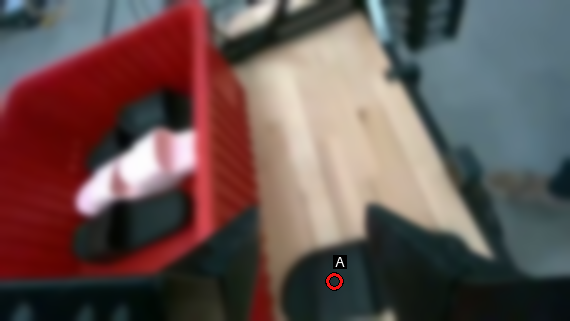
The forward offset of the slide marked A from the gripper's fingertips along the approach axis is 19.7 centimeters.
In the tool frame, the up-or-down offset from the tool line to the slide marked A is 21.1 centimeters down.
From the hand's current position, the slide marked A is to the right.
